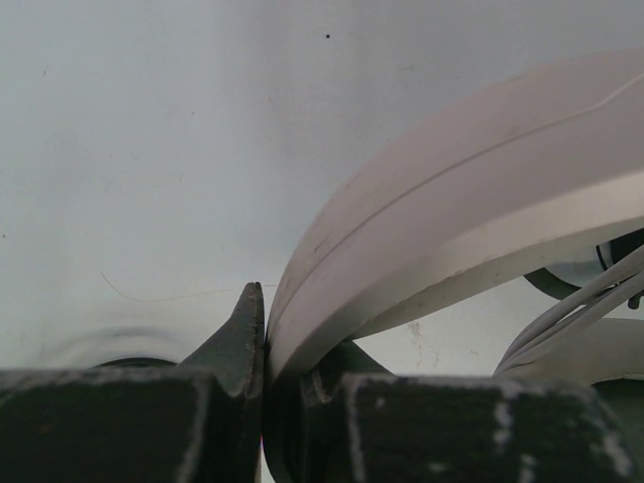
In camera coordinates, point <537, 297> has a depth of 40.3 centimeters.
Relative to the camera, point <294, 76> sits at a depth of 42.9 centimeters.
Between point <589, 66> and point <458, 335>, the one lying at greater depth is point <458, 335>.
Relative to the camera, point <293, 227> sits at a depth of 39.1 centimeters.
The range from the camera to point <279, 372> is 8.1 centimeters.
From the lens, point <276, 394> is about 8.3 centimeters away.
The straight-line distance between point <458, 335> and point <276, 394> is 33.3 centimeters.
